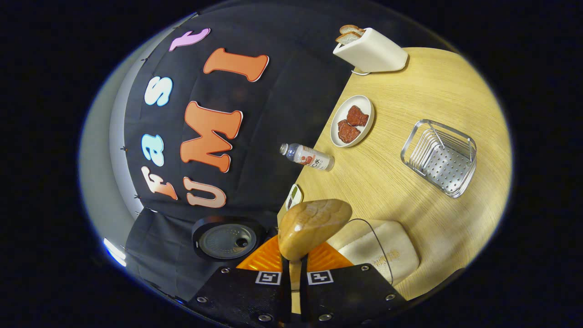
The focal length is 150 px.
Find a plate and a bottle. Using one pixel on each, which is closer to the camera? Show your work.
Plate: pixel (359, 100), depth ≈ 40.6 cm
Bottle: pixel (300, 154), depth ≈ 45.1 cm
Depths: 40.6 < 45.1
Closer: plate
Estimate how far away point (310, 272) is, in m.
0.066
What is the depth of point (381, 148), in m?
0.312
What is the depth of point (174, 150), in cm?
62.0
